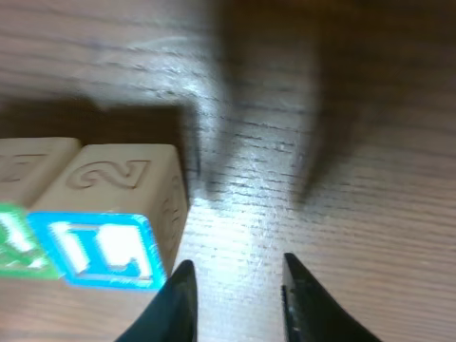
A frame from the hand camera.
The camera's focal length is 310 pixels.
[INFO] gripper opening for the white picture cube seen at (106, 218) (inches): 1.7
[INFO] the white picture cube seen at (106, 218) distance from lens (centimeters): 7.3
